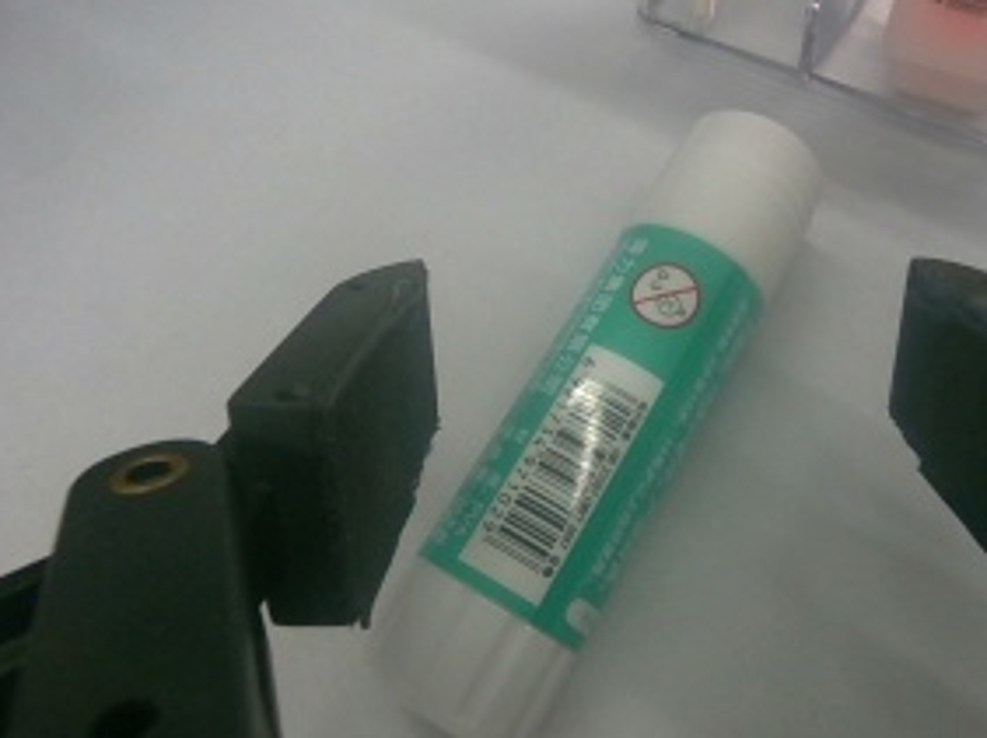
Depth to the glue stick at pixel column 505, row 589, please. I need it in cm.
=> 9.0 centimeters
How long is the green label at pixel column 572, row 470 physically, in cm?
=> 5.5 centimeters
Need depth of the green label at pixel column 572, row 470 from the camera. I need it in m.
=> 0.096 meters
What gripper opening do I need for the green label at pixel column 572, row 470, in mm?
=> 22 millimeters
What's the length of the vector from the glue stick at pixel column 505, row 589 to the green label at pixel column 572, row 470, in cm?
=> 1.6 centimeters
